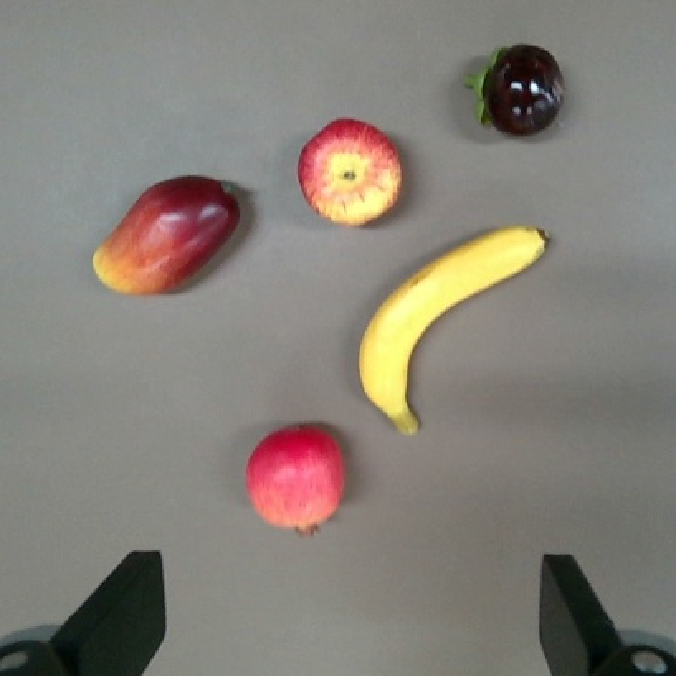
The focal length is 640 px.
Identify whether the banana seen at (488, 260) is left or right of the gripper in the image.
right
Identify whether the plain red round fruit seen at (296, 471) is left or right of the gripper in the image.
left
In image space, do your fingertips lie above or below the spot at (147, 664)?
Above
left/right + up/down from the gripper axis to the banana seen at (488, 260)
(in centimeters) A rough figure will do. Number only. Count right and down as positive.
(8, -10)
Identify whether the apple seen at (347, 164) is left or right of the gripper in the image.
left
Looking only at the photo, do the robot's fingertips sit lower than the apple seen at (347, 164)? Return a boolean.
True
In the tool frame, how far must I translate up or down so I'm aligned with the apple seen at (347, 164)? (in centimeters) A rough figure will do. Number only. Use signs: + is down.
-16
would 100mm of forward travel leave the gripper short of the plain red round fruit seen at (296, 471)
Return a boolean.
True
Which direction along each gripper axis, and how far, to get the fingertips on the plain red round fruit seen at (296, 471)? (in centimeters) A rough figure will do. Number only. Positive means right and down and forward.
(-6, 6, 31)
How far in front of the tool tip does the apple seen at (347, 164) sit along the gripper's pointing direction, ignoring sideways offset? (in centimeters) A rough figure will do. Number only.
29
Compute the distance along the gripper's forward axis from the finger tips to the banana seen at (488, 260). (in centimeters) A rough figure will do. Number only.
32
